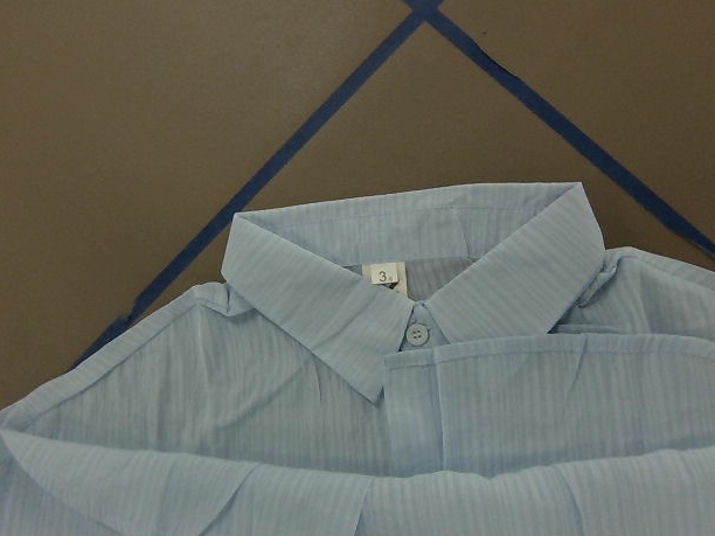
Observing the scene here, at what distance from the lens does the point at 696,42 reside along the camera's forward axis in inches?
11.83

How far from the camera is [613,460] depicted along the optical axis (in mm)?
276

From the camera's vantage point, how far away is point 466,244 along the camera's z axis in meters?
0.309

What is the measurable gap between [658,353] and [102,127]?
0.360m

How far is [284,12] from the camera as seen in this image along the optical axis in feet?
1.133

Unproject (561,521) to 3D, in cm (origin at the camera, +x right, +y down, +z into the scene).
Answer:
(10.5, 13.0, 27.7)

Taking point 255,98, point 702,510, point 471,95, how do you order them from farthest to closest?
point 255,98 > point 471,95 > point 702,510

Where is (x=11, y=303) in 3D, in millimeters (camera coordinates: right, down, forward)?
(-226, 23, 352)

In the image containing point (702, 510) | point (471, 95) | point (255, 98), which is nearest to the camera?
point (702, 510)

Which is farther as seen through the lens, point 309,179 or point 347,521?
point 309,179

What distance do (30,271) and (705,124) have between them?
41.5 cm

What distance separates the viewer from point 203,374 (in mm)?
326

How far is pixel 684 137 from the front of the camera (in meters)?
0.296

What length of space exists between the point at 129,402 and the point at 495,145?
0.269m

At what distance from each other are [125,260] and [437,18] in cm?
24.5

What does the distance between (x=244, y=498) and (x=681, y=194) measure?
11.69 inches

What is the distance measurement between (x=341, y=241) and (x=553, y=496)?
180mm

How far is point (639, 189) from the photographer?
297 millimetres

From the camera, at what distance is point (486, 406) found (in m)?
0.298

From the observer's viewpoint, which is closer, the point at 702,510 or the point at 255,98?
the point at 702,510

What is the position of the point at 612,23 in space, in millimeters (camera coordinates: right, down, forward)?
(147, -140, 310)

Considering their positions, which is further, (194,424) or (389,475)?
(194,424)

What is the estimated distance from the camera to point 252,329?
1.065 ft
